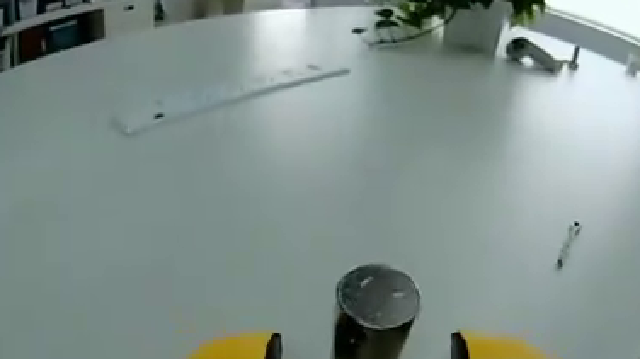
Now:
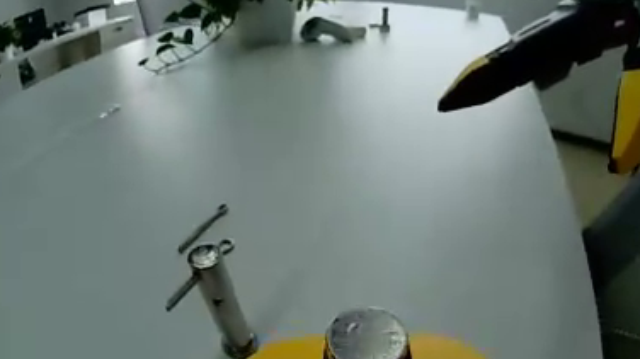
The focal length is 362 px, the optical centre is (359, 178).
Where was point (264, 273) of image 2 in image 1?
[635, 300]
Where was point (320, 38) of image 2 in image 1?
[523, 60]
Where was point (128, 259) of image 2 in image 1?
[494, 264]
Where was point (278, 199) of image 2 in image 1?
[609, 228]
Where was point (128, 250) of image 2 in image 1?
[488, 253]
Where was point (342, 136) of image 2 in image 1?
[619, 177]
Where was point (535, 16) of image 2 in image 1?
out of view
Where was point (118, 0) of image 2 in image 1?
out of view
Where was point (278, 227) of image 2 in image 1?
[623, 256]
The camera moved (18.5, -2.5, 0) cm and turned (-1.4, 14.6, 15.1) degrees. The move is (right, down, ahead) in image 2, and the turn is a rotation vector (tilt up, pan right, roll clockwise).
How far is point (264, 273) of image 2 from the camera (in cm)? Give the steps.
Match in image 1: (635, 300)
Lens distortion: too large to triangulate
Depth by eye ≈ 19.8 cm
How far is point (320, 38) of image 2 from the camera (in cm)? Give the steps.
Match in image 1: (523, 60)
Lens distortion: too large to triangulate
Depth by eye ≈ 80.5 cm
